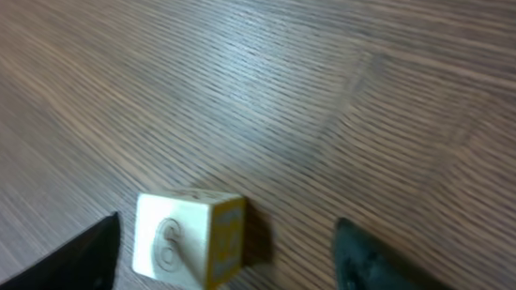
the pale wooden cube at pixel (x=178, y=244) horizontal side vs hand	left
